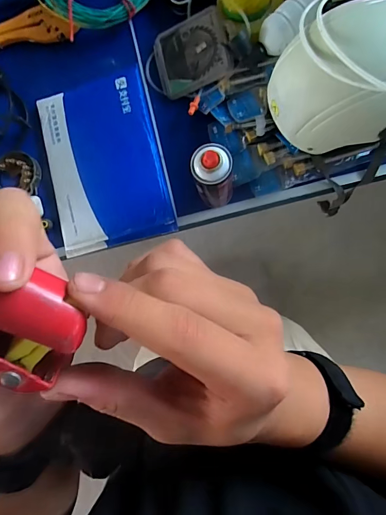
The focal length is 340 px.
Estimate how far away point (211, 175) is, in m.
0.550
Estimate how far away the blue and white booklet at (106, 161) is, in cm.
68.4
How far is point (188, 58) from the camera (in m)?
0.659
